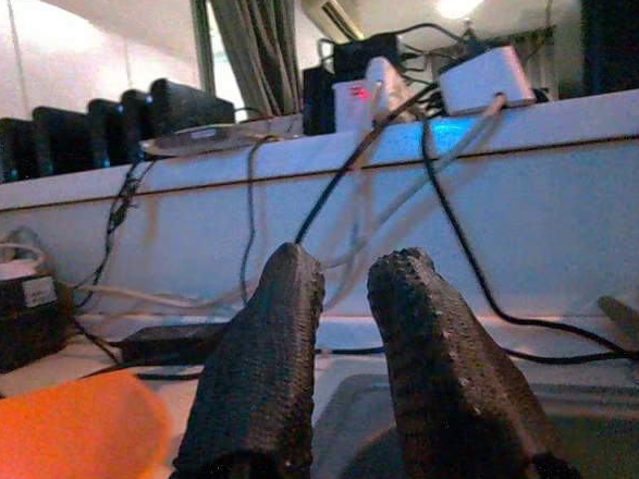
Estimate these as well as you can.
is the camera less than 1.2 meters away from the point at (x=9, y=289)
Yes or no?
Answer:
yes
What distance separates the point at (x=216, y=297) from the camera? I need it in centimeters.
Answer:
53.6 centimeters
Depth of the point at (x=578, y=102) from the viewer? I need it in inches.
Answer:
14.2 inches
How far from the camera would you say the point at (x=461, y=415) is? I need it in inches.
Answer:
2.4 inches
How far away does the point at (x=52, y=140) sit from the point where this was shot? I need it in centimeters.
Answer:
64.5 centimeters
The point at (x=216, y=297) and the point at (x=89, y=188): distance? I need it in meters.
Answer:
0.225 meters
